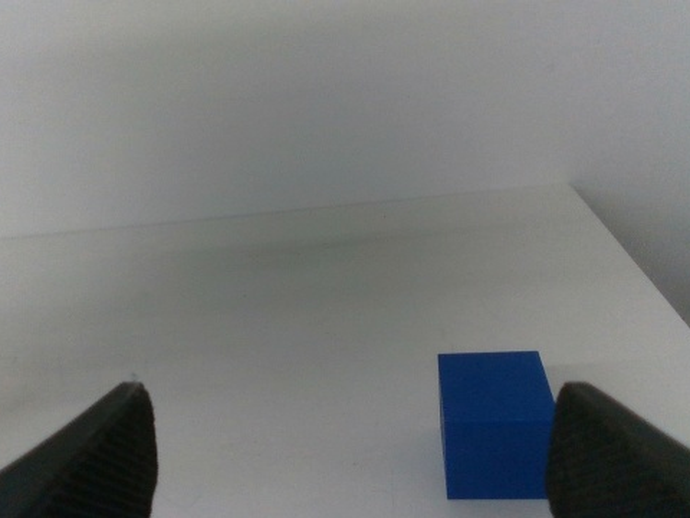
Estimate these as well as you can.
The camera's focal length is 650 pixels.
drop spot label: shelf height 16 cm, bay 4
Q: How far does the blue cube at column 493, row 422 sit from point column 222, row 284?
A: Close to 299 millimetres.
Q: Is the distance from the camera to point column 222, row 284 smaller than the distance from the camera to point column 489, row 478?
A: No
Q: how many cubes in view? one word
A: One
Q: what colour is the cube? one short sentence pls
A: The cube is blue.
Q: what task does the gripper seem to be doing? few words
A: Reaching to pick up a cube
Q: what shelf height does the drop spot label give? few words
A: 16 cm
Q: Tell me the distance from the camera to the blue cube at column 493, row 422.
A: About 291 millimetres from the camera.
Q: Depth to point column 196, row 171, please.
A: I'd estimate 642 millimetres.
